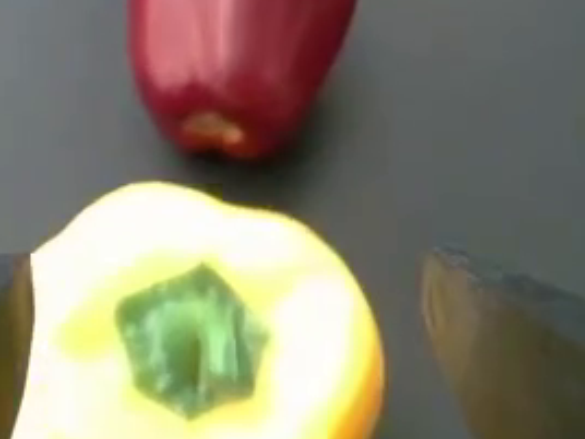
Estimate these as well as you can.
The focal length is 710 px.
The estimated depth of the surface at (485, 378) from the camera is 10 cm.
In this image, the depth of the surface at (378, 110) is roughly 25 cm.
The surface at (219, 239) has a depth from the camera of 14 cm.
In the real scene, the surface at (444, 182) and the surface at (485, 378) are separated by 14 cm, point to point.
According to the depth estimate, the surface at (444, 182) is 23 cm from the camera.
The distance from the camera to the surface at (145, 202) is 14 cm.
